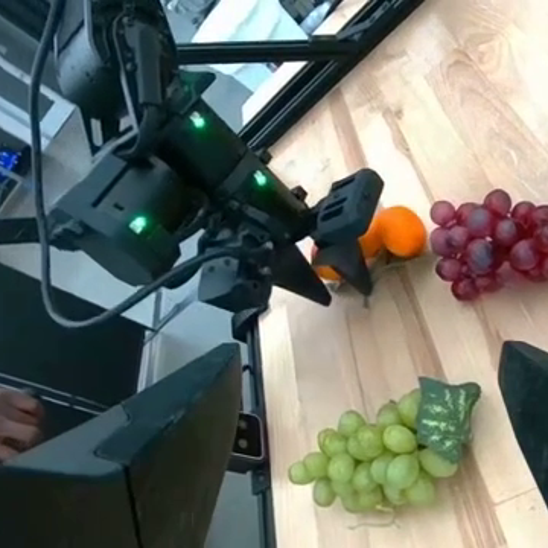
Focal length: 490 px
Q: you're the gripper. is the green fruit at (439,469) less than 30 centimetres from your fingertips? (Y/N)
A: Y
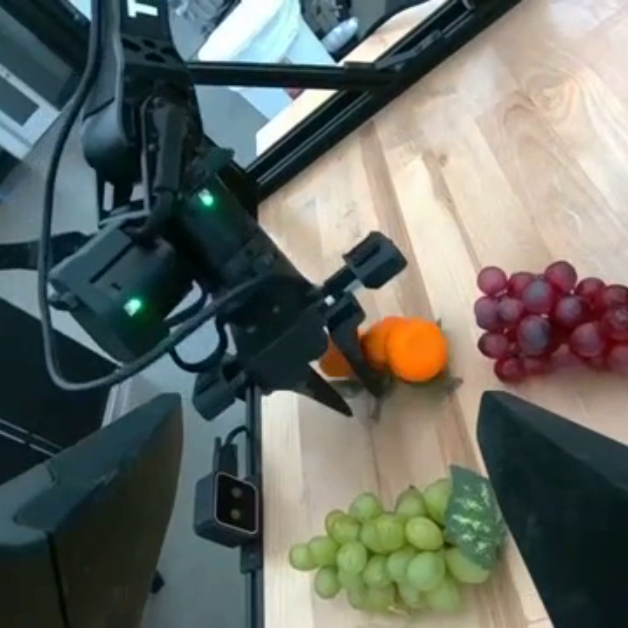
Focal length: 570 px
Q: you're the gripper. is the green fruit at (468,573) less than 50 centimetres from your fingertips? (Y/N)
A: Y
